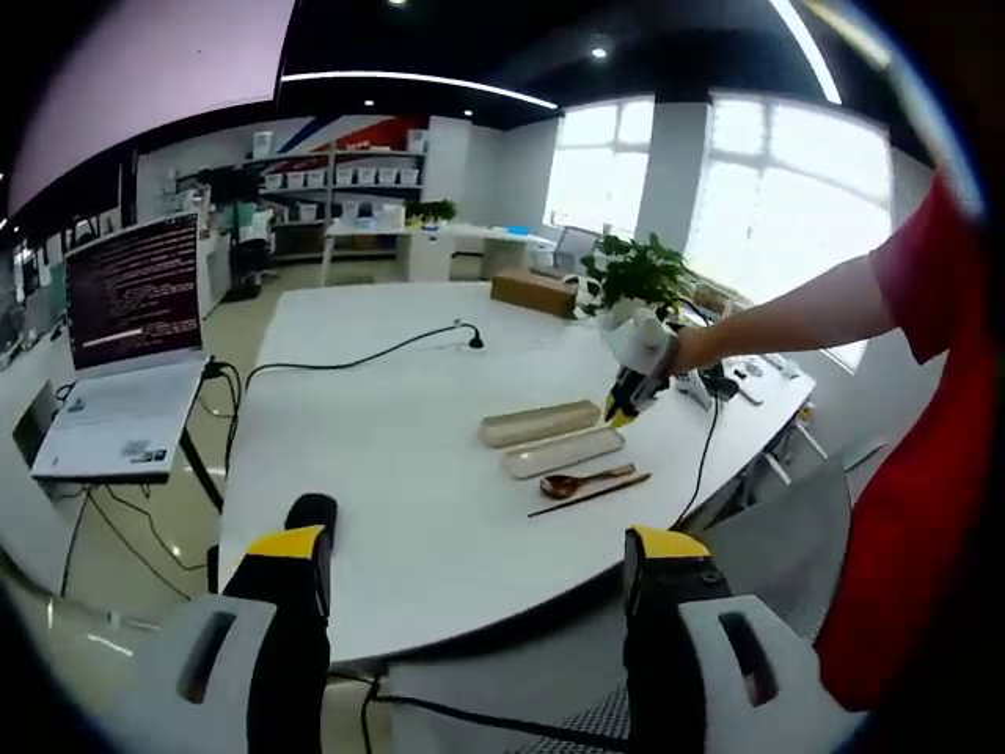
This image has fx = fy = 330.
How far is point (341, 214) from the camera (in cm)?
472.1
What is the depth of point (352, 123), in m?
4.10
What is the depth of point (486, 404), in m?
0.62
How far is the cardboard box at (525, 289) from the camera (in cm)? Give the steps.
Physical span: about 30.4 cm
Opposite edges: (492, 280), (574, 302)
Span in the image = sqrt((574 - 492)^2 + (302 - 280)^2) = 85 px
Distance = focal length * physical span / span in the image = 330 * 30.4 / 85 = 118.0 cm
